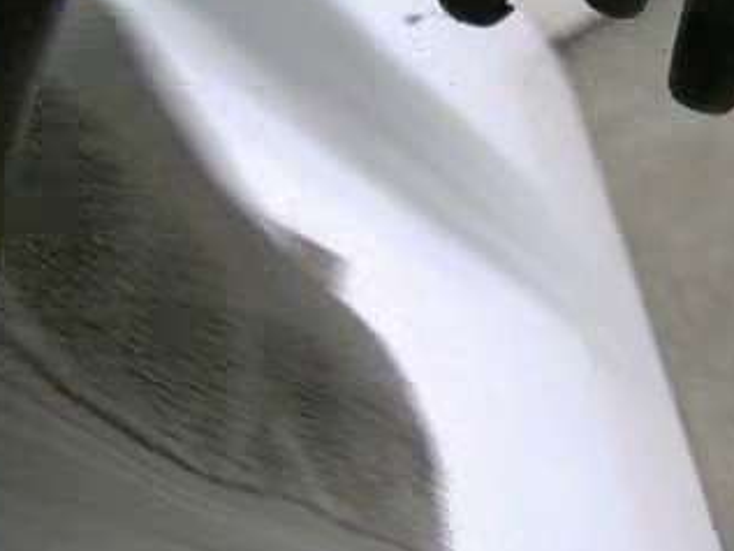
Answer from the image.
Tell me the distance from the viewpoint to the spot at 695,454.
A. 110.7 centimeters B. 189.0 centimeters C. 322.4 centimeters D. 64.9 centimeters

D. 64.9 centimeters

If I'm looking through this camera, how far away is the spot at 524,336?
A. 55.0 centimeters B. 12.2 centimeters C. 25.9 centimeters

A. 55.0 centimeters

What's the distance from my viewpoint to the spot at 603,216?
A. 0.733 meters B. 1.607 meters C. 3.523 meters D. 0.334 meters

A. 0.733 meters

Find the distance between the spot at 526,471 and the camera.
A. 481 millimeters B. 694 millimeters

A. 481 millimeters

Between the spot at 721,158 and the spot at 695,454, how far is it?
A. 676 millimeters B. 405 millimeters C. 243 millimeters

C. 243 millimeters

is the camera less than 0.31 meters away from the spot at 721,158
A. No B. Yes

A. No

